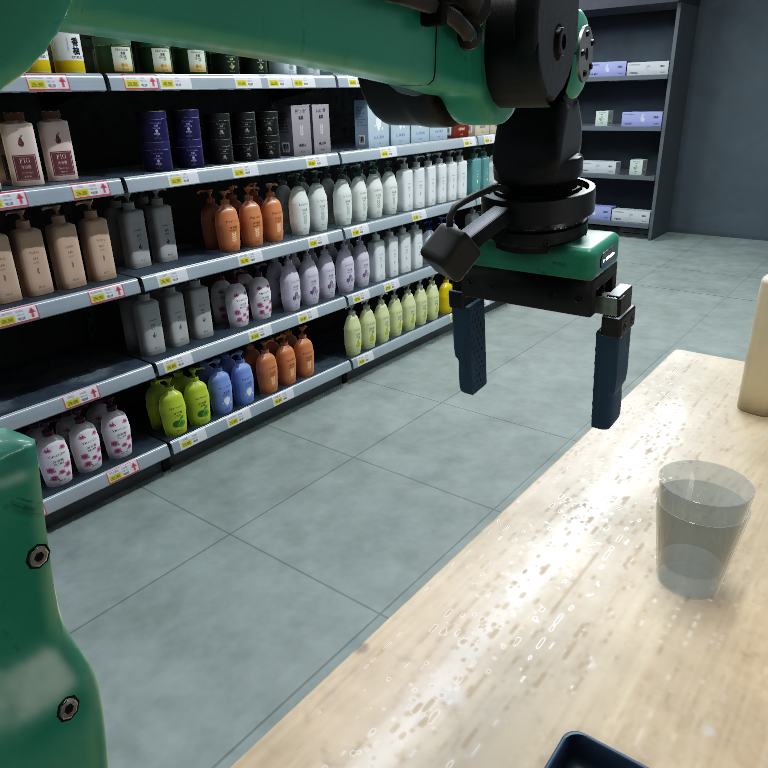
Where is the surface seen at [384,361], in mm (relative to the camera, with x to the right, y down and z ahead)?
(3, -114, 3441)

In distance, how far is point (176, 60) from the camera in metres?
2.203

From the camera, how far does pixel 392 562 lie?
6.471ft

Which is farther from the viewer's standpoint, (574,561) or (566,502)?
(566,502)

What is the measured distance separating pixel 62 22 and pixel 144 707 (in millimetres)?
1696

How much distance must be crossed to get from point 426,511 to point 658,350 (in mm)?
1918

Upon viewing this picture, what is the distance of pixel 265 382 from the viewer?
277.2 centimetres

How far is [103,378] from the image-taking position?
2202 mm

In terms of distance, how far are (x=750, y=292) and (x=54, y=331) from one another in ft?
13.575

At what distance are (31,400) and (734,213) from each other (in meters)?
5.937

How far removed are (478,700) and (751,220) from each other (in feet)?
21.399

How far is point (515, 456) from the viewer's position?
8.290 feet

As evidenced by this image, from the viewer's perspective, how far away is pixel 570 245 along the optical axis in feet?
1.110

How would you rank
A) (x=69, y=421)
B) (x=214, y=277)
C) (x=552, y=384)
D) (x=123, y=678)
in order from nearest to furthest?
1. (x=123, y=678)
2. (x=69, y=421)
3. (x=214, y=277)
4. (x=552, y=384)

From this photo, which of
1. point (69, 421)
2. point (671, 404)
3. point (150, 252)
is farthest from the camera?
point (150, 252)

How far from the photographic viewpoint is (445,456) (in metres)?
2.540

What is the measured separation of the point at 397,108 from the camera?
242mm

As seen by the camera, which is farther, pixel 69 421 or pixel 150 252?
pixel 150 252

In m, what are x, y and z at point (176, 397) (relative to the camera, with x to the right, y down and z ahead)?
(-0.744, 0.048, 2.430)

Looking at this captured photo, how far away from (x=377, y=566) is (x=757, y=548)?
1.460 meters

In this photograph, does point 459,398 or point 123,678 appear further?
point 459,398

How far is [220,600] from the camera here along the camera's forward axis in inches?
72.50

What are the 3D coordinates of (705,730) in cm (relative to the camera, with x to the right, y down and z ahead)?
(20.2, 21.8, 42.6)
